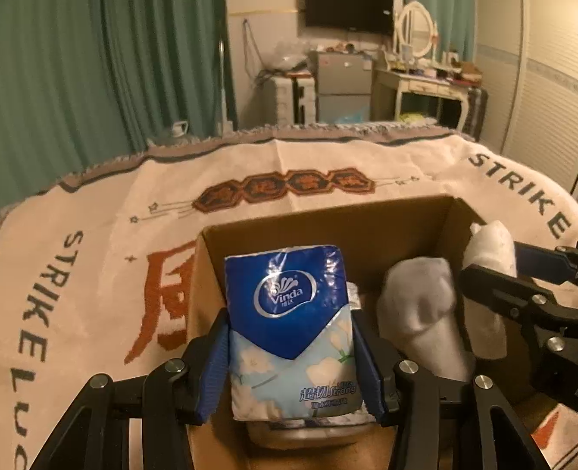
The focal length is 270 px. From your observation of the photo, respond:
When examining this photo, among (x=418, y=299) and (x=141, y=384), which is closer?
(x=141, y=384)

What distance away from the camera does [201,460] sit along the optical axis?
0.072 meters

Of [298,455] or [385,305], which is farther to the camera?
[385,305]

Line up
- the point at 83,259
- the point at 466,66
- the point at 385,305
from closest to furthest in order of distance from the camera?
the point at 385,305 → the point at 83,259 → the point at 466,66

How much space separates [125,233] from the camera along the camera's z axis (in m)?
0.307

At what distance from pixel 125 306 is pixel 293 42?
1950mm

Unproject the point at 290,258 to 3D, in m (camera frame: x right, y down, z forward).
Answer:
(0.001, 0.009, 0.108)

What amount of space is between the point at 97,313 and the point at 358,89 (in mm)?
1838

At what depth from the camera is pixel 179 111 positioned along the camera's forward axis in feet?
5.782

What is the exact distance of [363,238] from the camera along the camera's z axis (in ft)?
0.659

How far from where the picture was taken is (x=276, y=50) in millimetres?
1499

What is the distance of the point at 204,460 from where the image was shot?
0.074 metres

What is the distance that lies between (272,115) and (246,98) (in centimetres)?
32.9

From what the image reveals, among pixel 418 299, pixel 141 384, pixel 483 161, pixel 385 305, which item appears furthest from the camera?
pixel 483 161

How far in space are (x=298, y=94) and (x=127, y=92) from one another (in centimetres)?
124.9

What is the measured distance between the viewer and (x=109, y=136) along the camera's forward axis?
141.6 cm

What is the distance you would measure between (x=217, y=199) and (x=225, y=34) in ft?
5.917

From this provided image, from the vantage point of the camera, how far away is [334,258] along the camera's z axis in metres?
0.109

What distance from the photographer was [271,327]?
0.093m

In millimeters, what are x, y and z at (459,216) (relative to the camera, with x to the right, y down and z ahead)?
(146, -17, 194)

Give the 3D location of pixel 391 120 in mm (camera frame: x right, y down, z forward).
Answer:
(748, -851, 1734)

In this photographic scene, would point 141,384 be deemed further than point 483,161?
No

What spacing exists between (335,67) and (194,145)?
138.4 centimetres
